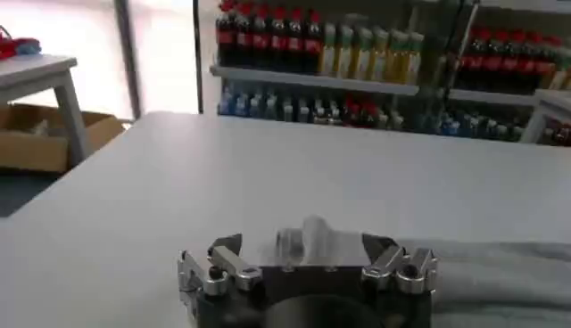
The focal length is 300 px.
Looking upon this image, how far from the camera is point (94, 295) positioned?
212 millimetres

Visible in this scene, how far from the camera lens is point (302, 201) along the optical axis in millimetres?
336

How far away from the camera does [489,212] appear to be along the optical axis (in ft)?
1.150

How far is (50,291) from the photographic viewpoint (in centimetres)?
21.1

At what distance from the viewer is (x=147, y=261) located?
9.53 inches

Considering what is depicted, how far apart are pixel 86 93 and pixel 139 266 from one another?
7.218 feet

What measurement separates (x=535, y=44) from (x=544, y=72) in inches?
5.16

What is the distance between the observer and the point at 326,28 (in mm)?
1191

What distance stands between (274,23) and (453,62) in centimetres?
69.8

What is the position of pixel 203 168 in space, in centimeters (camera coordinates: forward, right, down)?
(38.3, -10.7, 0.0)

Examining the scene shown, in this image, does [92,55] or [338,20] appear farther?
[92,55]

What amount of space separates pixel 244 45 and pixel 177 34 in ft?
2.692

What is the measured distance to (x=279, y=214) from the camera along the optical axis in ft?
1.026

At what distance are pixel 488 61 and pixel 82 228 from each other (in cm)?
148.5

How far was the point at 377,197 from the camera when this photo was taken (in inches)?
14.12

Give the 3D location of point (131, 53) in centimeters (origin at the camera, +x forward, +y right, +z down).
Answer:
(180.3, -95.5, -70.2)

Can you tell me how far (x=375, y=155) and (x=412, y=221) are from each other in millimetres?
159

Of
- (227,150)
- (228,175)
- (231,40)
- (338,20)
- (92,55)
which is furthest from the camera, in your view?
(92,55)

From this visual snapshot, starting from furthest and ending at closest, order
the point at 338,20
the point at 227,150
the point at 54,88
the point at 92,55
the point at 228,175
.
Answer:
1. the point at 92,55
2. the point at 338,20
3. the point at 54,88
4. the point at 227,150
5. the point at 228,175

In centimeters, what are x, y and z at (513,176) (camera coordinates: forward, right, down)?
(44.2, 34.4, 1.3)

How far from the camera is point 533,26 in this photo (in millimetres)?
1454

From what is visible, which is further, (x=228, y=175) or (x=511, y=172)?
(x=511, y=172)

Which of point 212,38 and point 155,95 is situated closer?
point 212,38
